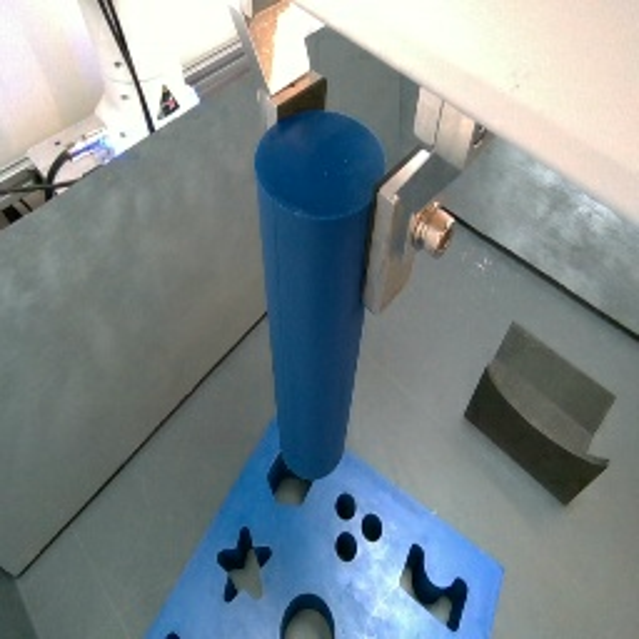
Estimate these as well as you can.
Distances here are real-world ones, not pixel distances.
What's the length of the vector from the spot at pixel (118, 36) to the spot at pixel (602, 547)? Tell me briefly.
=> Estimated: 69.3 cm.
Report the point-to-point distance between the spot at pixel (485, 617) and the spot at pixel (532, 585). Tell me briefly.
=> 9.1 cm or so.
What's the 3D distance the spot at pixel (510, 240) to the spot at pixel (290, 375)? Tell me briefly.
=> roughly 51.3 cm
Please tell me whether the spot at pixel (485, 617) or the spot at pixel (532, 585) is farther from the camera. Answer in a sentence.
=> It's the spot at pixel (532, 585).
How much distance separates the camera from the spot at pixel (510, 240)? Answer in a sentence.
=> It's roughly 57.1 cm from the lens.
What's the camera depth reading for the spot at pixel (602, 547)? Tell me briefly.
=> Roughly 38.2 cm from the viewpoint.
